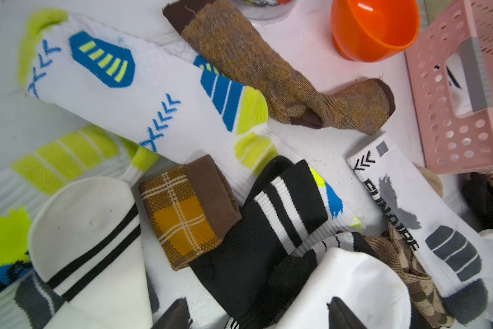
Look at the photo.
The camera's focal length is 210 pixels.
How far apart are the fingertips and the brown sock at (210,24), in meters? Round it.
0.21 meters.
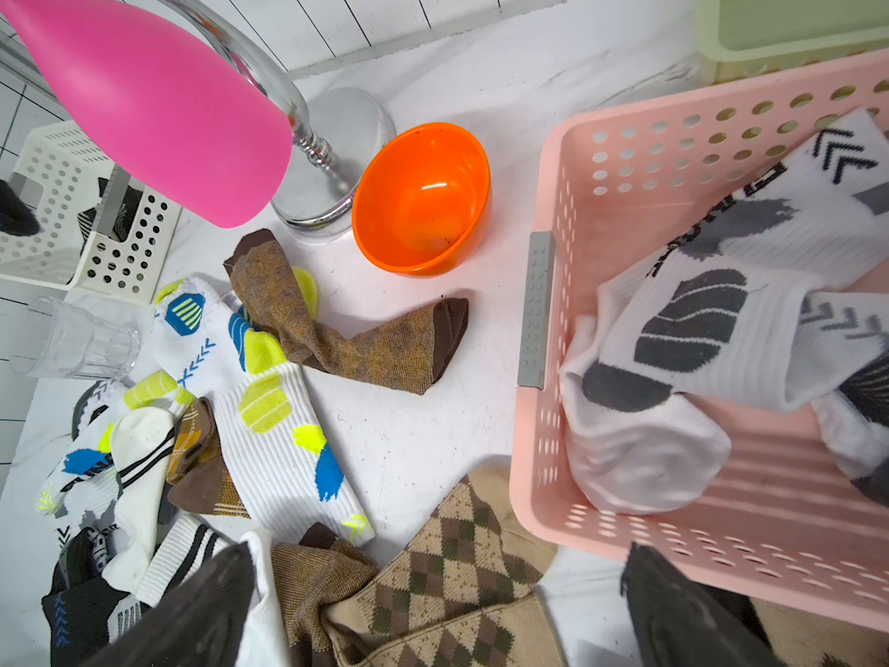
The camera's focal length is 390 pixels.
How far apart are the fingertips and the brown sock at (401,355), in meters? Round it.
0.21 meters.
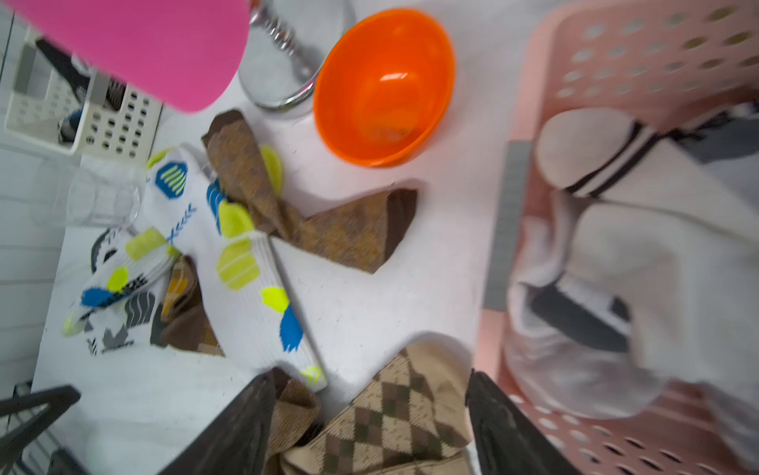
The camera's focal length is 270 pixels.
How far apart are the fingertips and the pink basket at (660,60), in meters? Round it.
0.22 meters.
